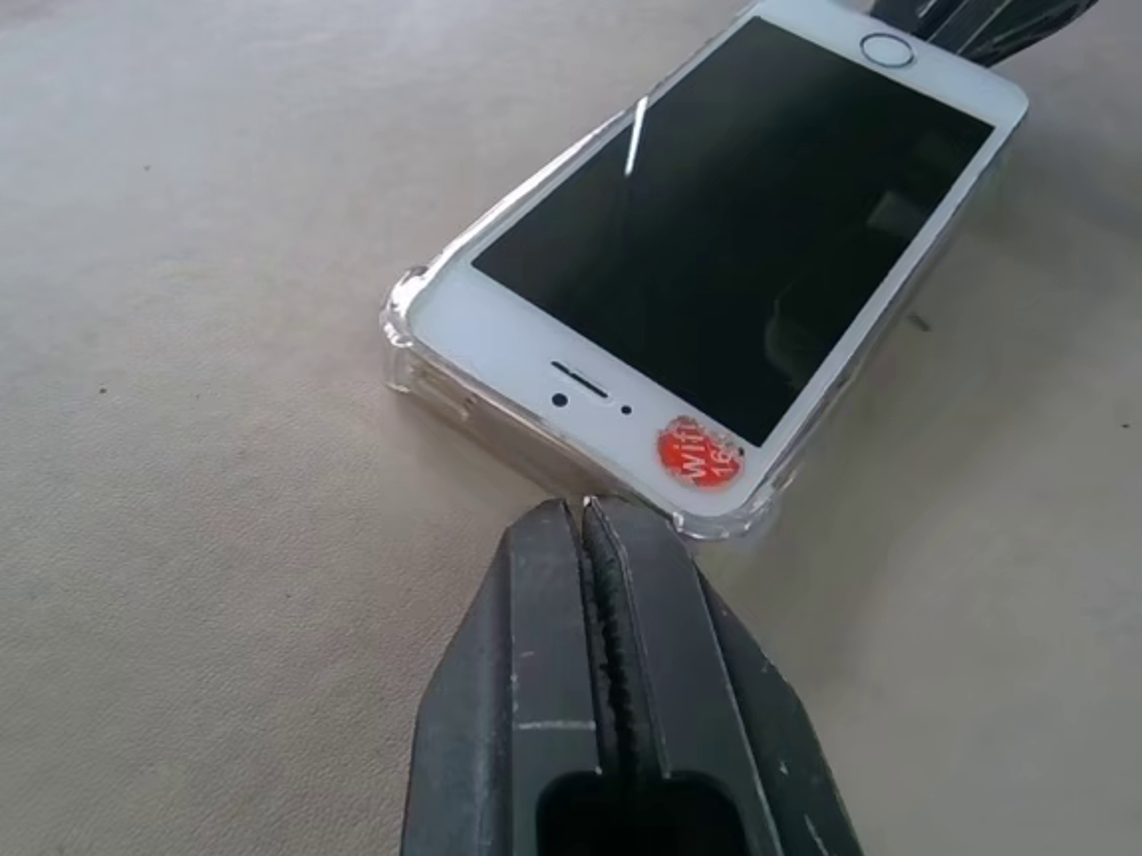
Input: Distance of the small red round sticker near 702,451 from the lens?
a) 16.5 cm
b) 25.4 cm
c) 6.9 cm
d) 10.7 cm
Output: d
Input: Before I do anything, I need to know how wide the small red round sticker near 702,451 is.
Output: 1.1 cm
